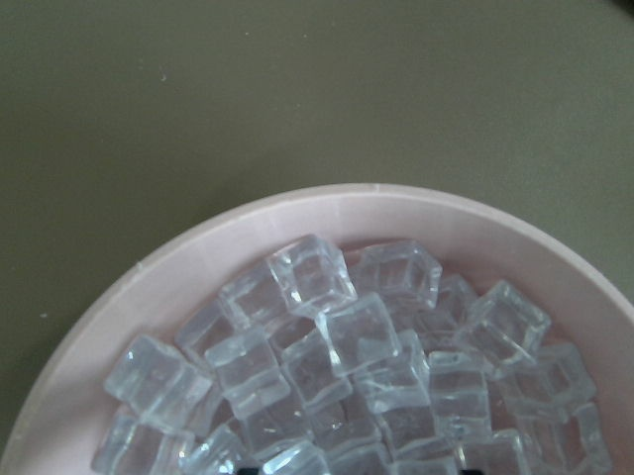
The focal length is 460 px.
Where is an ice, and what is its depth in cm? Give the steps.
Pixel: (358, 331)
Opposite edges: (328, 345), (390, 321)
Size in the image = sqrt((390 - 328)^2 + (345 - 321)^2) = 66 px
Real size ≈ 2.4 cm
Distance from the camera = focal length * real size / size in the image = 460 * 2.4 / 66 = 16.7 cm
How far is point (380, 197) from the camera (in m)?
0.13
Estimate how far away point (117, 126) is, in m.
0.23
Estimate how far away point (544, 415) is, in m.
0.16
